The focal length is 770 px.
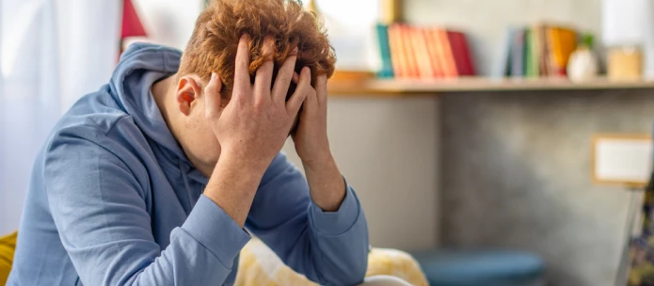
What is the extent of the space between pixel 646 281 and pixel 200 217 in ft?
5.64

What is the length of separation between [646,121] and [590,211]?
0.44 meters

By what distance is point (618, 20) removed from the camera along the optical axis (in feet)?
9.19

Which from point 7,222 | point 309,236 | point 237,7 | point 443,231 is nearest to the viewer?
point 237,7

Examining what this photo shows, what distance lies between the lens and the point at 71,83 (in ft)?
7.18

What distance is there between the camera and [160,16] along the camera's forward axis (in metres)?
2.51

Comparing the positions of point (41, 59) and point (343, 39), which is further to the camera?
point (343, 39)

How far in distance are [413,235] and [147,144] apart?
2.41 metres

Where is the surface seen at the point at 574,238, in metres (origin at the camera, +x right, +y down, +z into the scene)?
(1.06, 0.41, 3.31)

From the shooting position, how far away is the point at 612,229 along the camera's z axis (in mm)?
3216

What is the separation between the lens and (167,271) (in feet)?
3.45

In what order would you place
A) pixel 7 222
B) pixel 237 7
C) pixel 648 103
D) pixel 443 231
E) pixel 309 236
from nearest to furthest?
pixel 237 7, pixel 309 236, pixel 7 222, pixel 648 103, pixel 443 231

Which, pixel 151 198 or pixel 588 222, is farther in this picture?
pixel 588 222

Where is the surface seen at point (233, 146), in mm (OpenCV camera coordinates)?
(-135, 5, 1116)

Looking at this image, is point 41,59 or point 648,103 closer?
point 41,59

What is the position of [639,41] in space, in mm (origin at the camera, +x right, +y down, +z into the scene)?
(1135, -368, 2796)

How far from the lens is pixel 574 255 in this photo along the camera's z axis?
10.9ft

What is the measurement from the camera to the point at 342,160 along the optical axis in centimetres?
305

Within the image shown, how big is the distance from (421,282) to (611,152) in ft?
5.25

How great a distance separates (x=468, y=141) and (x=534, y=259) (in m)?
0.75

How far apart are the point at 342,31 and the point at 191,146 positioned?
2121 mm

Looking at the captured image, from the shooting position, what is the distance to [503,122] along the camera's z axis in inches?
136

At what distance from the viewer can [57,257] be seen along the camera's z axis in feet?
3.97
